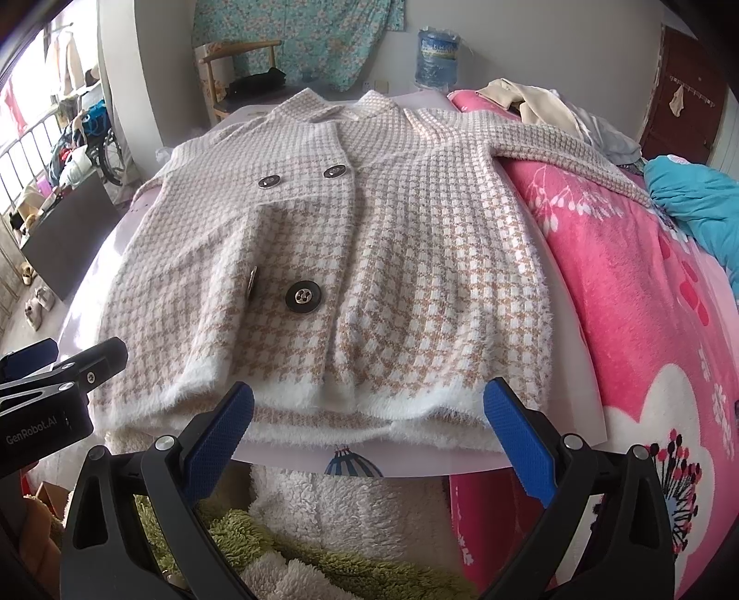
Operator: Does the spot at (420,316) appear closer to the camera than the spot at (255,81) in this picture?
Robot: Yes
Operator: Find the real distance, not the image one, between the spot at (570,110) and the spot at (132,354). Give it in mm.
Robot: 807 mm
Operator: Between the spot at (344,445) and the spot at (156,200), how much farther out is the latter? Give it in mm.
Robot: 139 mm
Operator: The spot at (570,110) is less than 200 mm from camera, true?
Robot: No
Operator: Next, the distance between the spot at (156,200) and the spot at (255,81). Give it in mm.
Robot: 1128 mm
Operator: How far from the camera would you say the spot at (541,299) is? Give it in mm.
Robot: 192 mm
